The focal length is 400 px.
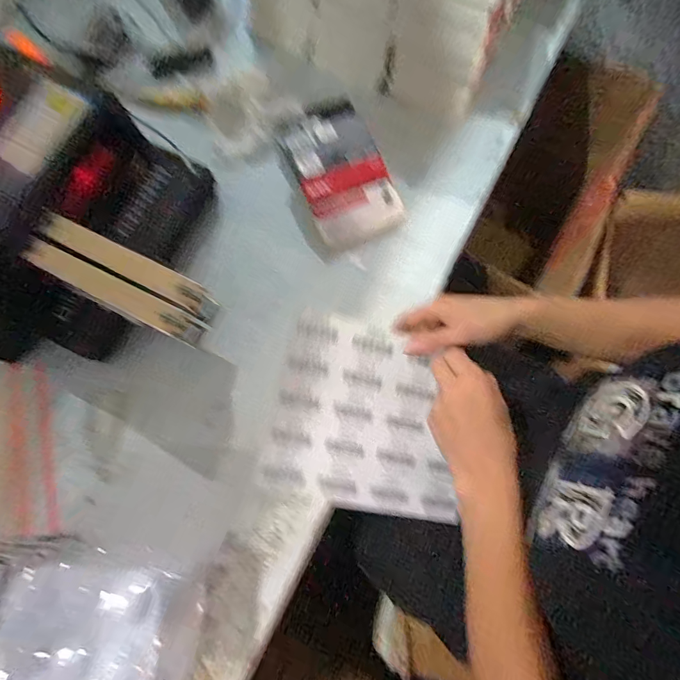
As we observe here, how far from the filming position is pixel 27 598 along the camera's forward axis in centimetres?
31.6

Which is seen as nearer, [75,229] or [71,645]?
[71,645]

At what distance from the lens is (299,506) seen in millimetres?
424

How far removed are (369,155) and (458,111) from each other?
16.2cm

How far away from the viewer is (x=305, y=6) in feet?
1.63

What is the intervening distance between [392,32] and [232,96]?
0.718 ft

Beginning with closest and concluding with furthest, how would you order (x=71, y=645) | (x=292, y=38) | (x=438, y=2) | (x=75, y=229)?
(x=71, y=645) → (x=75, y=229) → (x=438, y=2) → (x=292, y=38)

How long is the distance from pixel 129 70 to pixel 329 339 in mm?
485

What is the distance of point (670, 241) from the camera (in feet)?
2.40

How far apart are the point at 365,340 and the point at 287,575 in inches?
10.14

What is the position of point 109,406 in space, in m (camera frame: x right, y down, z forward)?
(-0.260, 0.076, 0.448)

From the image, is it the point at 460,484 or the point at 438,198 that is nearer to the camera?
the point at 460,484

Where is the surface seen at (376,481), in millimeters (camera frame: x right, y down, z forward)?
(41, 157, 441)

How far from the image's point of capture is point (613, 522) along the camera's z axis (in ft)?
0.75

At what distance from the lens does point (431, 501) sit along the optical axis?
0.45 meters

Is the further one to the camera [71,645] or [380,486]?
[380,486]

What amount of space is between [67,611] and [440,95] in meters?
0.67

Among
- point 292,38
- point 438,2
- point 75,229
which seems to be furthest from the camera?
point 292,38

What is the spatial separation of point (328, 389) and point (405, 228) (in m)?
0.23

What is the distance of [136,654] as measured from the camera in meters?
0.31

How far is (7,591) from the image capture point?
0.32 meters

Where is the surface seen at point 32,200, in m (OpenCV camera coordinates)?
(-0.312, -0.141, 0.402)

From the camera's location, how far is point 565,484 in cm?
27.3
